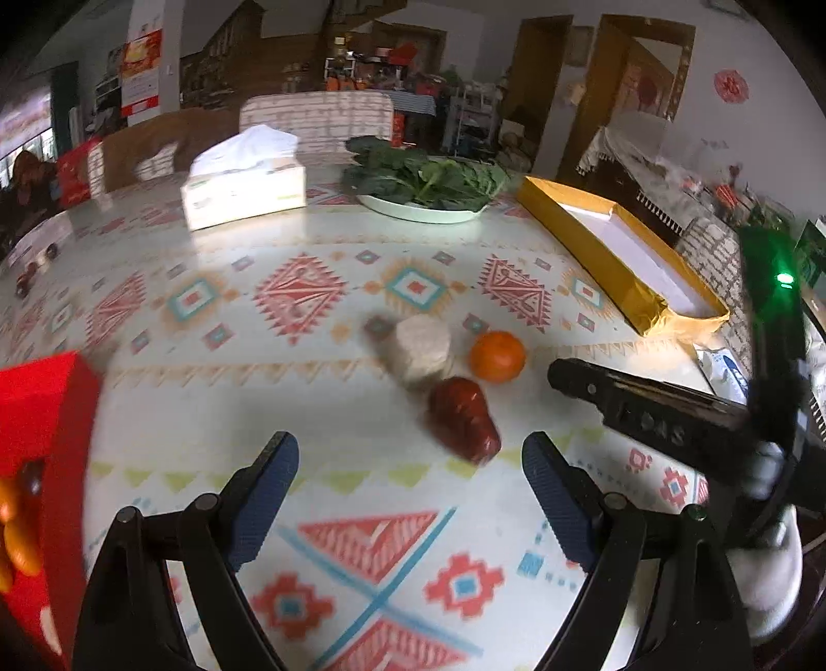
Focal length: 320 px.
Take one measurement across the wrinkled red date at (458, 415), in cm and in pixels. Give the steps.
Physical size ≈ 4.5 cm
Edges: (445, 379), (477, 464)
Apparent size = √((477 − 445)² + (464 − 379)²) = 91 px
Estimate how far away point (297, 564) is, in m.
0.110
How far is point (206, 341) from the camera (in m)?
0.182
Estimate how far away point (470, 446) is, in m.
0.141
